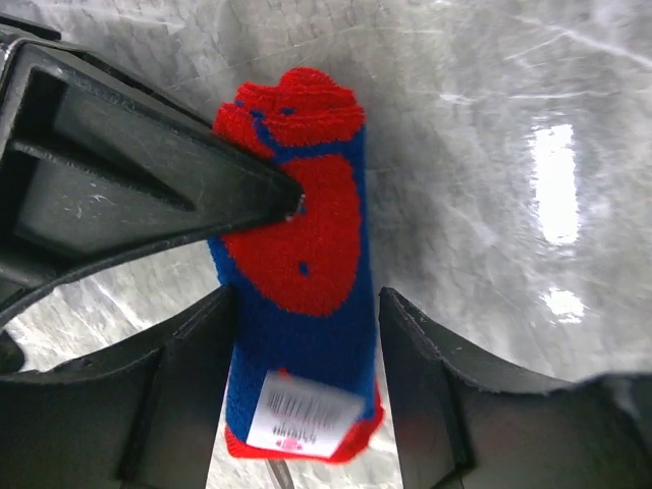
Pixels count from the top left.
Is there a white barcode label in view? Answer in JSON.
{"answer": true}
does the spot at (348, 240) sit further than 200 mm away from the lens
Answer in JSON.
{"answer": false}
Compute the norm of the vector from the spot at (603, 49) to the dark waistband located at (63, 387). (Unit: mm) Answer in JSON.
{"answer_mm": null}
Need depth of the spot at (609, 161) from the camera. (Unit: mm) Answer in JSON.
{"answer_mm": 135}
